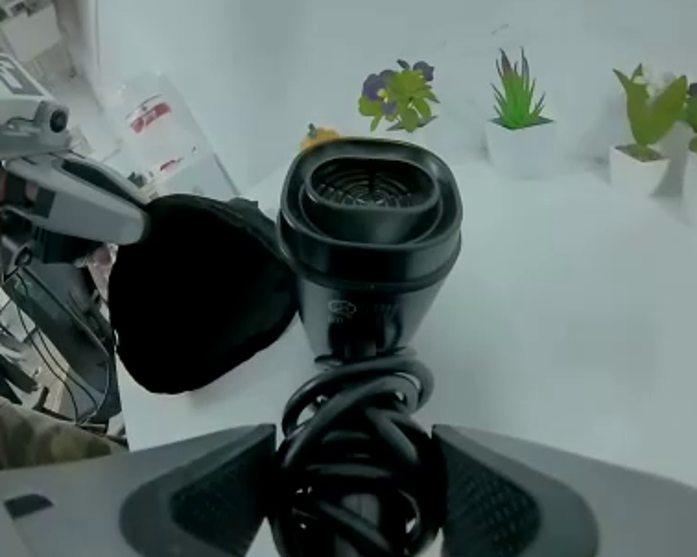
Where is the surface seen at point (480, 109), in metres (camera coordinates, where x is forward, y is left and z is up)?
(0.370, -0.203, 0.262)

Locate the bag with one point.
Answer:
(201, 296)

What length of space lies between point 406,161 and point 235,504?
0.14 m

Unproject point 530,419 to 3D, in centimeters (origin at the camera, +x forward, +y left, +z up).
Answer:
(13.6, -10.8, -8.3)

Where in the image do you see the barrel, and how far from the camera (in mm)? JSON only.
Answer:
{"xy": [369, 222], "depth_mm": 92}

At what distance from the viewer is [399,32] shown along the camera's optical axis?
36.1 centimetres

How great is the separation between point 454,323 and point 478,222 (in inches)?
5.39

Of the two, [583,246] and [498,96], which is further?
[498,96]

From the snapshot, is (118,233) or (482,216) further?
(482,216)

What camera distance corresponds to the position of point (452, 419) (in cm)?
15.4

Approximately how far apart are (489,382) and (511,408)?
22 millimetres

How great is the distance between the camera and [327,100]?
1.866ft

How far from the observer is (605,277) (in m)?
0.18

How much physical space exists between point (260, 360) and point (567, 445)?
23.4cm

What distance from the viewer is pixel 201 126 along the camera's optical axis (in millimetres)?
1137

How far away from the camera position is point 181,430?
0.666 feet

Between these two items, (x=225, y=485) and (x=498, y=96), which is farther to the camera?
(x=498, y=96)

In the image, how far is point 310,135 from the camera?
0.56 metres

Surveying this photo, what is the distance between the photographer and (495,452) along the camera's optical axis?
0.246ft
